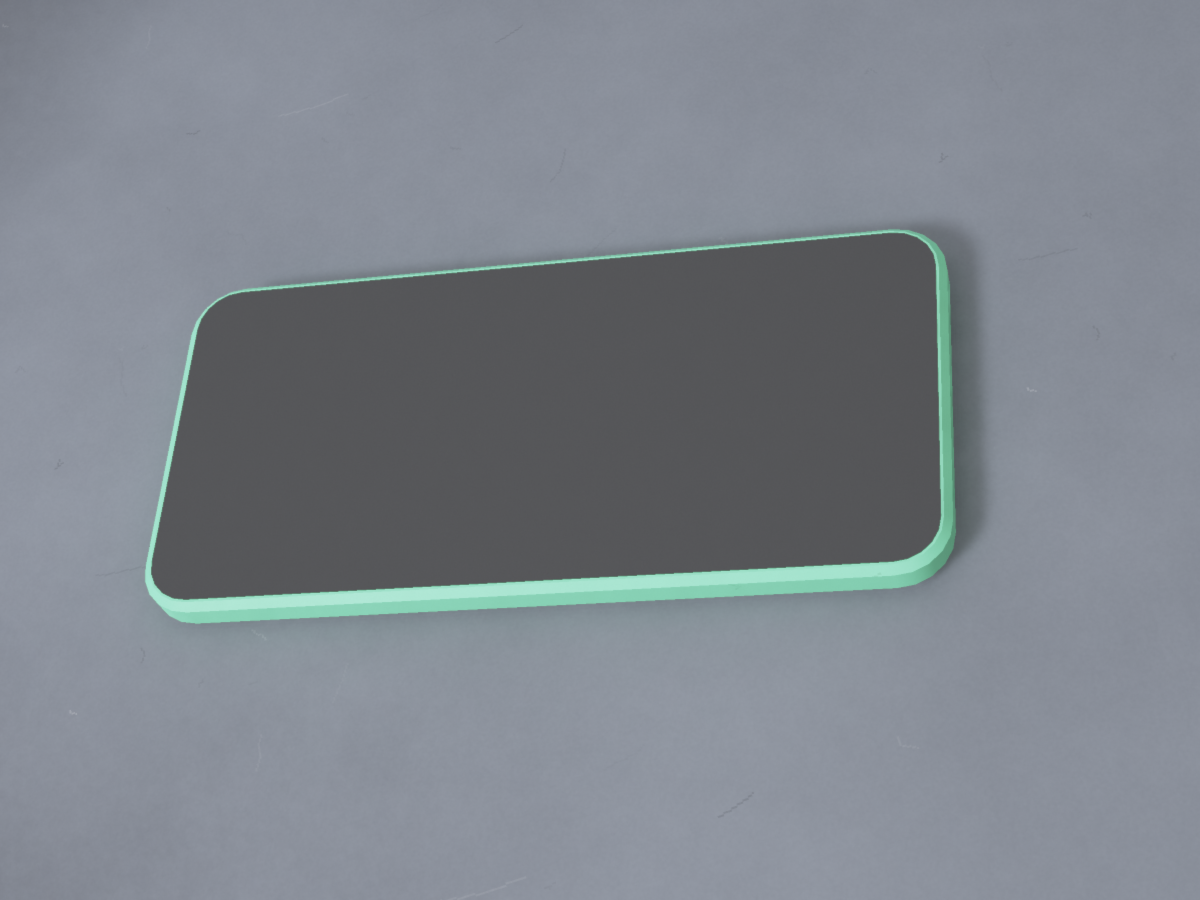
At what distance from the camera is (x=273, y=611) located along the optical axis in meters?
0.41

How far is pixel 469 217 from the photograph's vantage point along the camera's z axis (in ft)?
1.48

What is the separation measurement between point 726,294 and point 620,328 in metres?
0.02

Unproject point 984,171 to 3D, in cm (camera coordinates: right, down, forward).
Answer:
(7.9, -5.7, 42.4)

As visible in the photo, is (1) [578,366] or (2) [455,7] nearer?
(1) [578,366]

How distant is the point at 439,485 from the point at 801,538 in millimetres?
74

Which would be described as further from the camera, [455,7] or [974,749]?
[455,7]

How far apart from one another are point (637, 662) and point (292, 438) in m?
0.09

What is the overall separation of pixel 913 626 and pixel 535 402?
8.9 cm

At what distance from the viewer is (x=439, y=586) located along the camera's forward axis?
39.5cm

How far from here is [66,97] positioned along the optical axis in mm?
501

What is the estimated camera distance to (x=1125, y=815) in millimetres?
349

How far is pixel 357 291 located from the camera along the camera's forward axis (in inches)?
17.21

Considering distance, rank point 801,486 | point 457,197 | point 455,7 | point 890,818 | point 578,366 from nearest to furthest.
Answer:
point 890,818 < point 801,486 < point 578,366 < point 457,197 < point 455,7

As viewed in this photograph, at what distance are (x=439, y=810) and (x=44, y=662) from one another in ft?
0.31

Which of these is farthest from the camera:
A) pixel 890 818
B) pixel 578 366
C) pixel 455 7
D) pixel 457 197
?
pixel 455 7

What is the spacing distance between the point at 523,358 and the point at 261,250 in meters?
0.08

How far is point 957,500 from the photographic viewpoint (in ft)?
1.27

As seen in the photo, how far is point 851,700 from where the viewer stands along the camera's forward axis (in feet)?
1.22

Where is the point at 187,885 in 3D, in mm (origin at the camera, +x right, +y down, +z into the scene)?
(-77, 81, 385)

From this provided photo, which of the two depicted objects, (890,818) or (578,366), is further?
(578,366)

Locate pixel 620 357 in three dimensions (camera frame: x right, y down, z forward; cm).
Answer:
(0.4, -1.8, 41.2)

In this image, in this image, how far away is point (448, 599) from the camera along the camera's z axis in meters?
0.40
